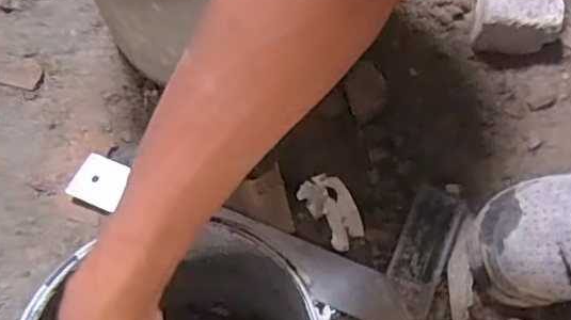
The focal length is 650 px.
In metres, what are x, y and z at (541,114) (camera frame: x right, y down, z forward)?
(0.235, -0.041, 0.587)

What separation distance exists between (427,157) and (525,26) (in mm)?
155

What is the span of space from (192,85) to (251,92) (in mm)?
26

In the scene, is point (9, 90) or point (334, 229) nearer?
point (334, 229)

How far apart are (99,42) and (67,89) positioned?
58mm

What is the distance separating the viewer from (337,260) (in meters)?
0.510

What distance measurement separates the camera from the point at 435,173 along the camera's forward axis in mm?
559

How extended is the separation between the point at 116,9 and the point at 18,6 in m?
0.241

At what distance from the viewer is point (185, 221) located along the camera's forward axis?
295 mm

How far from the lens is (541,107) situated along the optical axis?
0.590 metres

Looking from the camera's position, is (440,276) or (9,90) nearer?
(440,276)

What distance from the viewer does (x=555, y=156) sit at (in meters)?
0.566

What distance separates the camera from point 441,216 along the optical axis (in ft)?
1.727

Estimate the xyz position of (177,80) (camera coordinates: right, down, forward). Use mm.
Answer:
(-47, -35, 291)

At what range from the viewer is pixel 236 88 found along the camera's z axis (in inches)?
10.75

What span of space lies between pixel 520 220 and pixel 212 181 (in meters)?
0.290

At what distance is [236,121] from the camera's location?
0.921 ft

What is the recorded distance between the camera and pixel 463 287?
1.660 feet

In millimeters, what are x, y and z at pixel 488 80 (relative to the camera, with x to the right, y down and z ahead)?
(193, -75, 609)

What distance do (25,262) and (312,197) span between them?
0.238m
